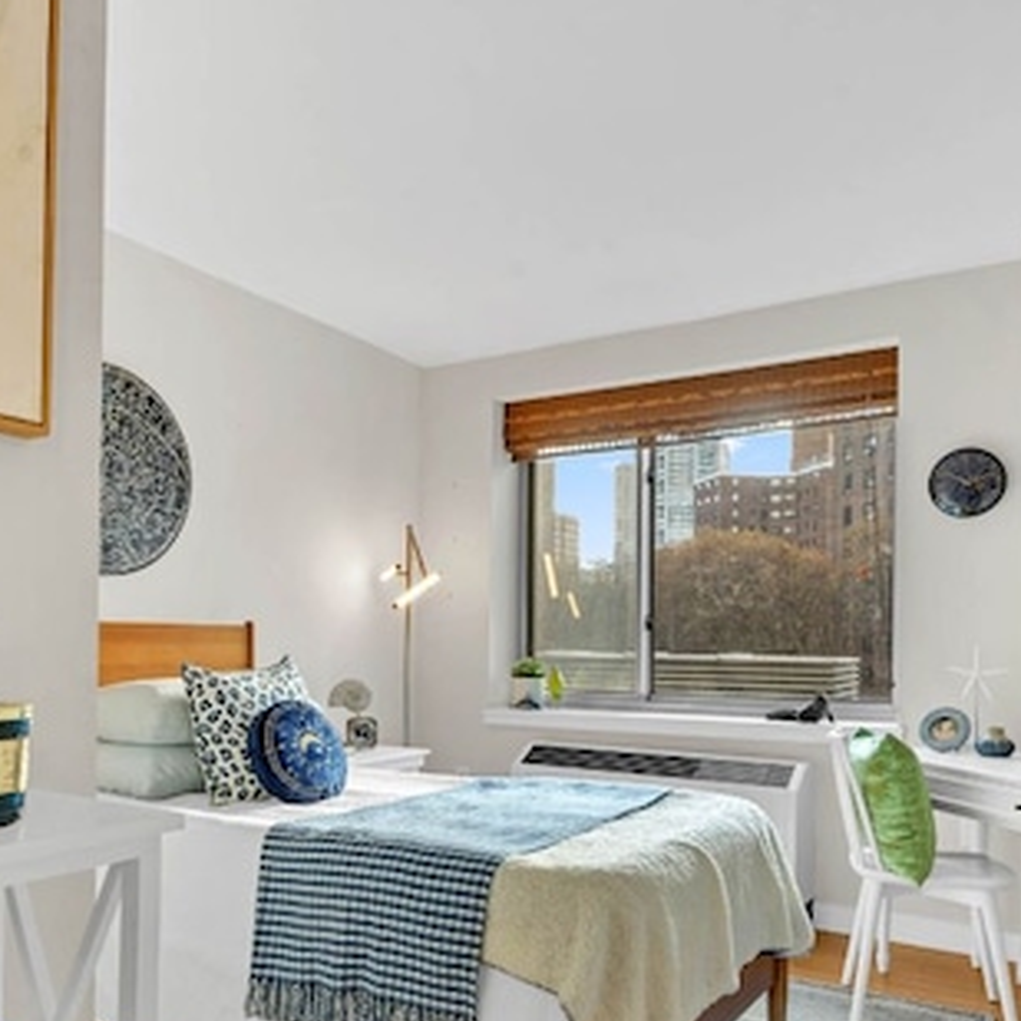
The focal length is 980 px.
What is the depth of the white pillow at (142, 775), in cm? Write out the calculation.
Opposite edges: (94, 770), (201, 773)
True size ≈ 31.3 cm
Size in pixels = sqrt((201 - 94)^2 + (773 - 770)^2) = 107 px
Distance from the camera = focal length * true size / size in pixels = 980 * 31.3 / 107 = 286.7 cm
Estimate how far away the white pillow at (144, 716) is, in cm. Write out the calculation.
Opposite edges: (95, 711), (190, 711)
True size ≈ 28.7 cm
Size in pixels = 190 - 95 = 95 px
Distance from the camera = focal length * true size / size in pixels = 980 * 28.7 / 95 = 296.1 cm
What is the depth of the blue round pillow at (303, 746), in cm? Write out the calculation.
Opposite edges: (297, 699), (298, 805)
True size ≈ 30.0 cm
Size in pixels = sqrt((298 - 297)^2 + (805 - 699)^2) = 106 px
Distance from the camera = focal length * true size / size in pixels = 980 * 30.0 / 106 = 277.4 cm
